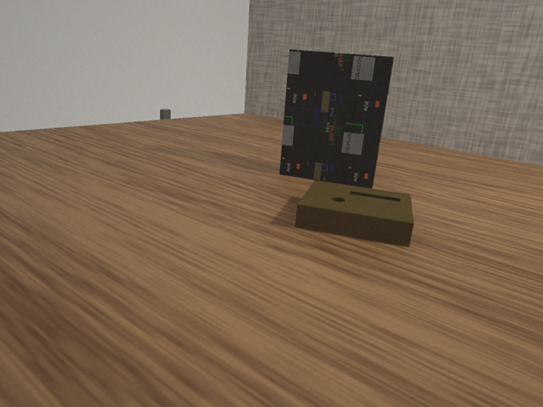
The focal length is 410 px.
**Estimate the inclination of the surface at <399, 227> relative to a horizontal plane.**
90°

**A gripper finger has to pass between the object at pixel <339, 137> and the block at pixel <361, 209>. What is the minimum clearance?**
8.0 cm

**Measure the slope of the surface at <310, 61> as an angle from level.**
90°

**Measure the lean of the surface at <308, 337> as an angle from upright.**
90°

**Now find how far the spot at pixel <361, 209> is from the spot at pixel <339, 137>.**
16.4 cm

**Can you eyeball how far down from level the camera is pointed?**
19°

